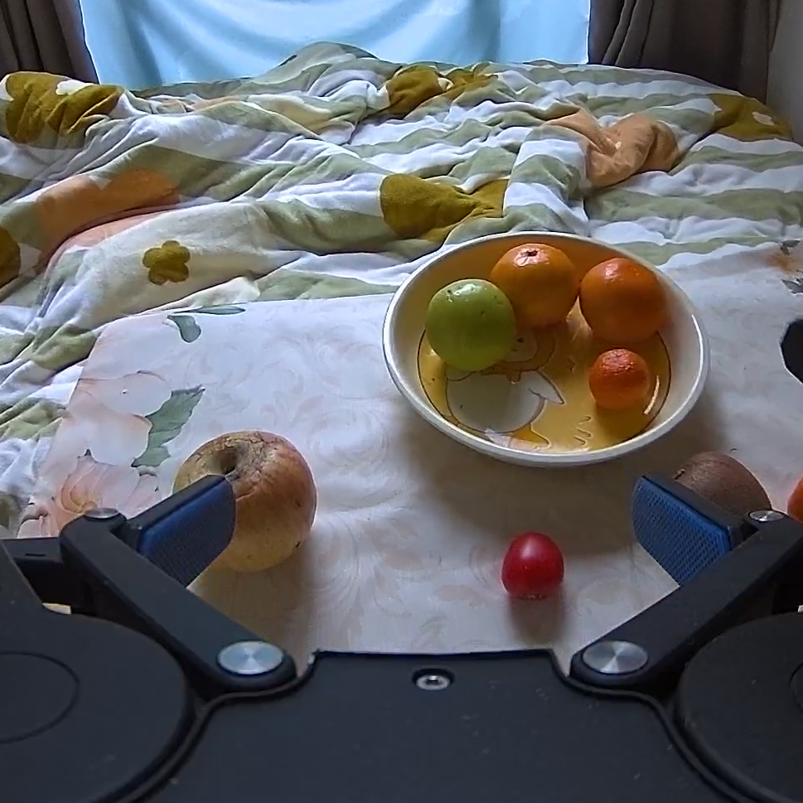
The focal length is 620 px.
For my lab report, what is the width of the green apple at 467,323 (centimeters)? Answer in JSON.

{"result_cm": 5.2}

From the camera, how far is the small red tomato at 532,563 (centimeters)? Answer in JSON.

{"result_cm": 27.3}

